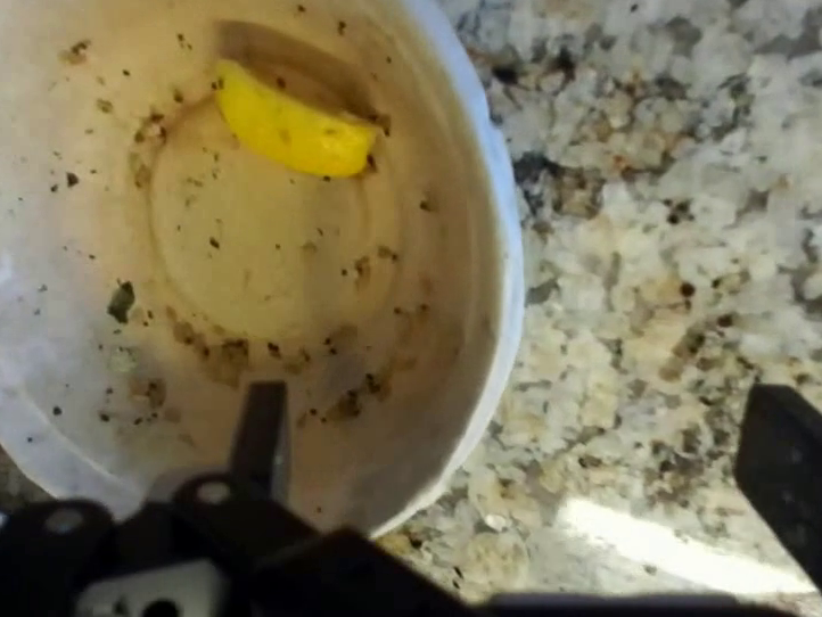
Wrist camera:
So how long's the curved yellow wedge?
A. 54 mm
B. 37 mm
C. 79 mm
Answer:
A.
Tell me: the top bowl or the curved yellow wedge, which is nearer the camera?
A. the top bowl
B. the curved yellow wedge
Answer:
B.
